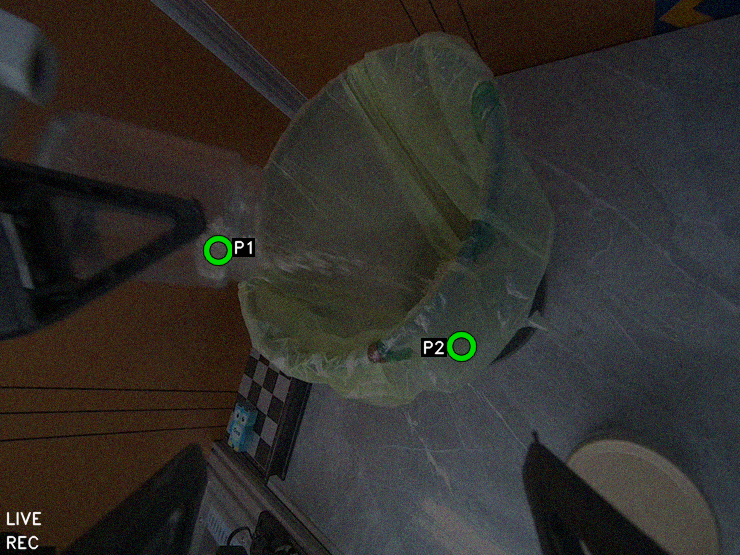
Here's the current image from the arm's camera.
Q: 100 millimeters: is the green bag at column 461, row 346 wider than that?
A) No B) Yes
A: B)
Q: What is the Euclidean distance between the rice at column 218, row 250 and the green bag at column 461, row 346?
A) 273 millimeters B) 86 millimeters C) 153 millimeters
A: C)
